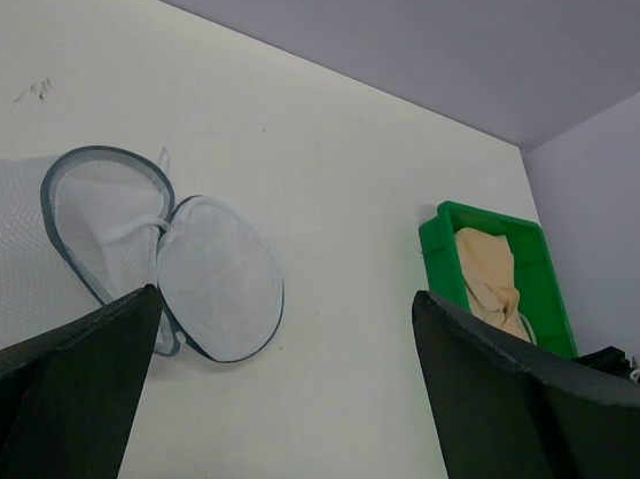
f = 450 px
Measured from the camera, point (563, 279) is 88cm away.
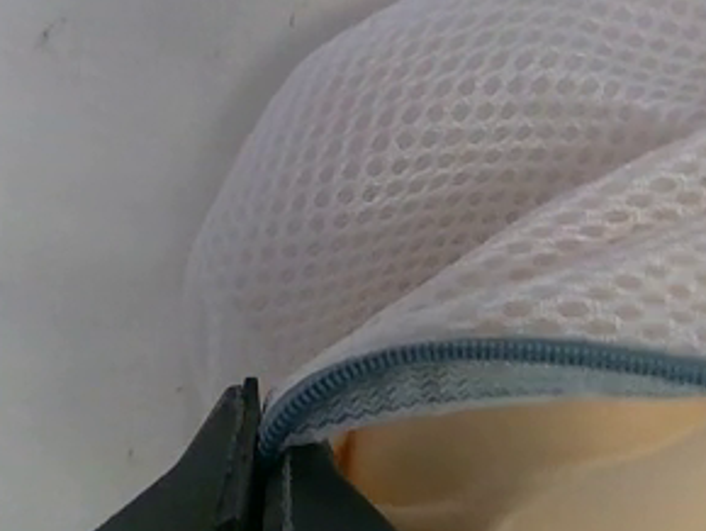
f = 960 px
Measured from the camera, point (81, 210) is 20cm away.
